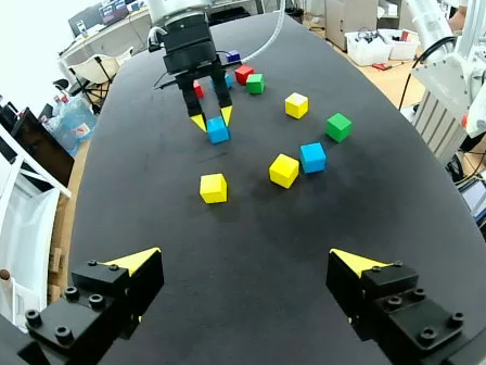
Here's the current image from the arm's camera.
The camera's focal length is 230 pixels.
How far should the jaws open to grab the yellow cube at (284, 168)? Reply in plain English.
It measures about 1.5 inches.
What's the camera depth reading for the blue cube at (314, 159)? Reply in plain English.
12.0 inches.
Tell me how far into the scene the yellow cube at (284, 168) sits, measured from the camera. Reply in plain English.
Roughly 12.0 inches.
